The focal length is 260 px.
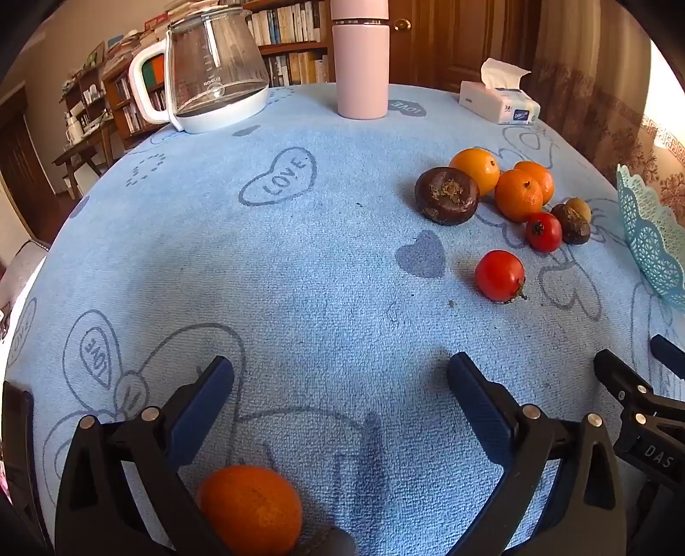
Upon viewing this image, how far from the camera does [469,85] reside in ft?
0.972

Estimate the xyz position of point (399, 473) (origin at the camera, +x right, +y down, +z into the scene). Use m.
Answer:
(0.023, 0.074, 0.080)

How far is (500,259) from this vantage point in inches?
4.52

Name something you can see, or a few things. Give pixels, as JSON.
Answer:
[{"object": "loose orange", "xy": [251, 509]}]

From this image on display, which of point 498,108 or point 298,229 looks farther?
point 498,108

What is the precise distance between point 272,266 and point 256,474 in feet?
0.349

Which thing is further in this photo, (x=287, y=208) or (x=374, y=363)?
(x=287, y=208)

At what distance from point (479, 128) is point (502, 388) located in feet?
1.088

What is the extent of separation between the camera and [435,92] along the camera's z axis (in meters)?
0.359

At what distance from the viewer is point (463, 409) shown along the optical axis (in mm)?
87

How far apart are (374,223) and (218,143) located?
213 mm

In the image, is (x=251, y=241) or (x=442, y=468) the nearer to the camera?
(x=442, y=468)

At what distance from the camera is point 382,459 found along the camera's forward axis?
8.4cm

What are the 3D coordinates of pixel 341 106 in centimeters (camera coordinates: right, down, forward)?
(0.2, -21.6, 27.2)

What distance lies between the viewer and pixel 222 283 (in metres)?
0.136

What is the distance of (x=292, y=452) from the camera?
8.7cm

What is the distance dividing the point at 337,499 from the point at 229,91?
0.407 metres

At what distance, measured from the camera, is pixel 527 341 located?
11.0 centimetres
